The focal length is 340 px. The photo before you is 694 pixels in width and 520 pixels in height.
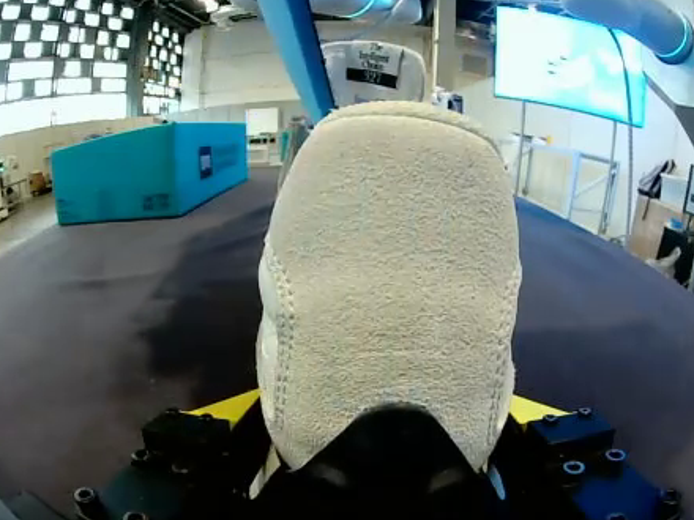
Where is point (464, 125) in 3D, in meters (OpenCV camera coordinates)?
(0.025, -0.029, 0.065)

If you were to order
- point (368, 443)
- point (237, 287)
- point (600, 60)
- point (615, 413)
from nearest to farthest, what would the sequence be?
1. point (368, 443)
2. point (615, 413)
3. point (237, 287)
4. point (600, 60)

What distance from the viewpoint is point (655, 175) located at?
1.893 metres

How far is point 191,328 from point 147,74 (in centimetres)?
809.9

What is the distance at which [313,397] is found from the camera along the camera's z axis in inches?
2.68

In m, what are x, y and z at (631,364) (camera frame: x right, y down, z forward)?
(0.179, 0.067, 0.147)

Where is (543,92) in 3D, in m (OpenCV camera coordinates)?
(1.157, -1.037, 1.576)

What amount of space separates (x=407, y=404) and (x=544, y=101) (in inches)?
85.21

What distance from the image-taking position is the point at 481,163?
64 mm

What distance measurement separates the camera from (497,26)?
1536mm

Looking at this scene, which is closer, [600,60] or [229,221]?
[229,221]

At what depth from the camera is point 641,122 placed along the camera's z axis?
1.347 meters

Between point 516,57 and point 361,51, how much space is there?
204.9cm

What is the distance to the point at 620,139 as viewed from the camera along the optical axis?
2.278 meters

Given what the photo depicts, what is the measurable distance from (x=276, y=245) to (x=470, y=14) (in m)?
6.941

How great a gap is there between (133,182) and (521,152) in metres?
4.028

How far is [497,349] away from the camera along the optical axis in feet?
0.216

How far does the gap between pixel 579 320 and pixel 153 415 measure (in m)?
0.277

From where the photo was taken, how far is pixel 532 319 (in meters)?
0.206

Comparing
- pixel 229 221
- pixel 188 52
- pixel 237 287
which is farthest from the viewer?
pixel 188 52

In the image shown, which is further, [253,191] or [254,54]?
[254,54]

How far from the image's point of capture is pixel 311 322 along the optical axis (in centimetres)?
6.8

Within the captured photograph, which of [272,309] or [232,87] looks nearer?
[272,309]
